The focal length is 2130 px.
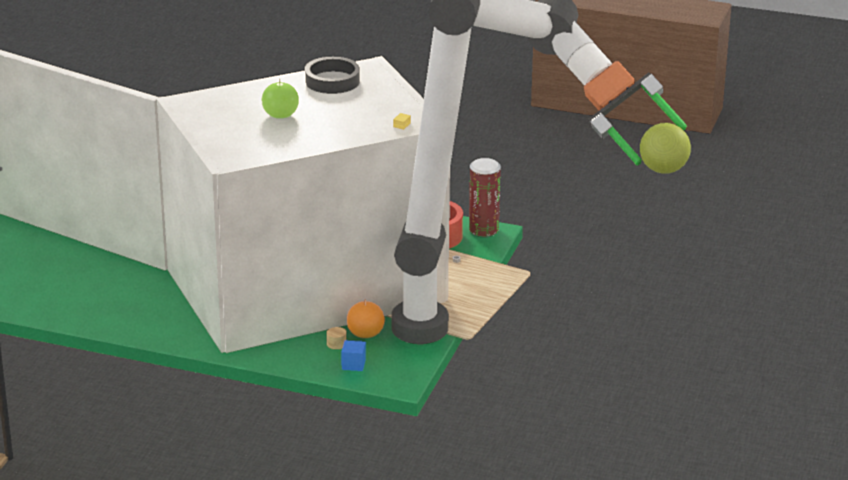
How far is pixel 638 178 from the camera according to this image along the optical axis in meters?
5.884

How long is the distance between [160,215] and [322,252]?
33.7 centimetres

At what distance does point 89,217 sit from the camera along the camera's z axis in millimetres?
3683

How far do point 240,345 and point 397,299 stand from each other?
276 millimetres

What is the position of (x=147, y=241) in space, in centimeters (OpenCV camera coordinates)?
(-47.1, 0.3, 363.2)

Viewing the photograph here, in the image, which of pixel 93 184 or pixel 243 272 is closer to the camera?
pixel 243 272

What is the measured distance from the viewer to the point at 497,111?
6230 millimetres

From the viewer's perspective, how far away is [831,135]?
20.047 feet

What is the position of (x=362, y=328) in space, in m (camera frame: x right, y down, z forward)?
(-0.099, 0.143, 3.438)

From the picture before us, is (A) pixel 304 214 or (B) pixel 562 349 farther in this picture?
(B) pixel 562 349

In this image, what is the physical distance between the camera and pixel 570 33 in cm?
329.9

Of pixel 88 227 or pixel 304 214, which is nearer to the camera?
pixel 304 214

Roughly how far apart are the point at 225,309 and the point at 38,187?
52.9cm

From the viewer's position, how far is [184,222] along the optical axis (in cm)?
347.6

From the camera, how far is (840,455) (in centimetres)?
477.6

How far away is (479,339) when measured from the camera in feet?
16.990

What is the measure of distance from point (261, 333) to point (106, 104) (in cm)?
47.1
